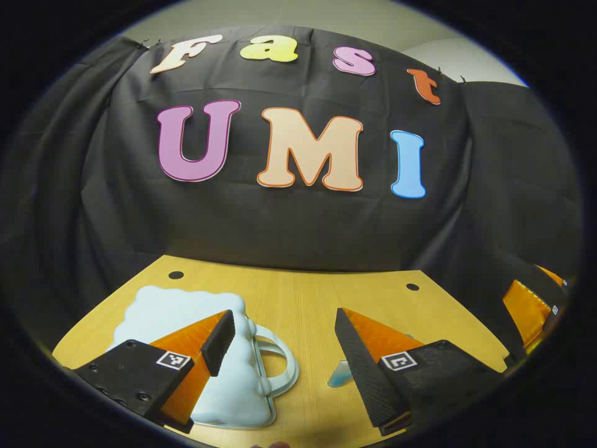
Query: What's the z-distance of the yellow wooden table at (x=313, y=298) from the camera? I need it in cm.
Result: ~49.8 centimetres.
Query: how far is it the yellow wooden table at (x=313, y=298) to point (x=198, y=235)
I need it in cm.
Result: ~45.0 centimetres.
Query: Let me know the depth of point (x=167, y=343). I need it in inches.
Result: ~2.8 inches.
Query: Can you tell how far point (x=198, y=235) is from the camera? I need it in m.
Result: ~0.628 metres.
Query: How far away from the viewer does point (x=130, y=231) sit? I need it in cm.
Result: ~60.1 centimetres.
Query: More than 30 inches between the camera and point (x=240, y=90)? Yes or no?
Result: No.
